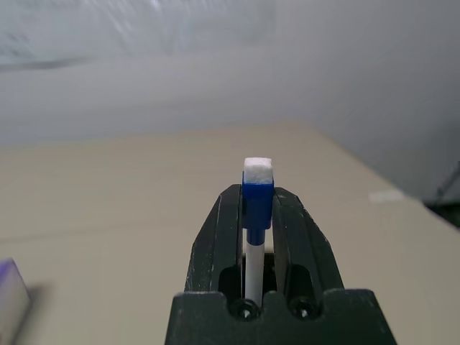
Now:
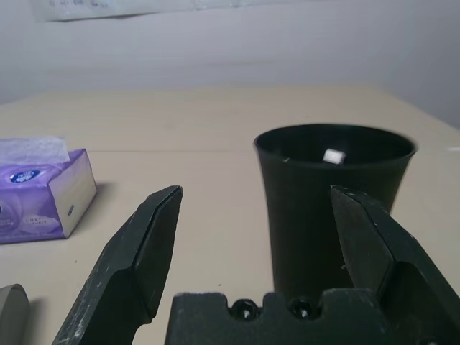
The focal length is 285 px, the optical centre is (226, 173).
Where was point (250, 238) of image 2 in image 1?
hidden
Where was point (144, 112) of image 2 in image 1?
[82, 174]
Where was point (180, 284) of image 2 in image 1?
out of view
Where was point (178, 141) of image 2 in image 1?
[120, 214]
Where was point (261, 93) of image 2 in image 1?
[201, 139]
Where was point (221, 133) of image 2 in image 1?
[164, 197]
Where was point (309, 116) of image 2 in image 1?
hidden
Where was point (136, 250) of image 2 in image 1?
on the gripper
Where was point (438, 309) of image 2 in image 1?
on the gripper
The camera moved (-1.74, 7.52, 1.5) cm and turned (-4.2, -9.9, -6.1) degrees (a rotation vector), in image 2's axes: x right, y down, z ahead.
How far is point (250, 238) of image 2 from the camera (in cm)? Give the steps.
Same point in image 1: hidden, so can't triangulate
Depth: about 26.6 cm
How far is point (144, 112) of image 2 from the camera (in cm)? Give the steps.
Same point in image 1: (82, 174)
Lens distortion: small
With the camera's turn undone = (82, 174) rotated by (4.2, 9.9, 6.1) degrees = (141, 142)
Shift in y = 142 - 112 = 30 px
Pixels from centre = 142 - 173 = -31 px
Depth = (focal length * move down - pixels from centre * move ahead) / shift = (285 * 7.52 - (-31) * 1.5) / 30 = (2143.2 - (-46.5)) / 30 = 2189.7 / 30 = 73.0 cm
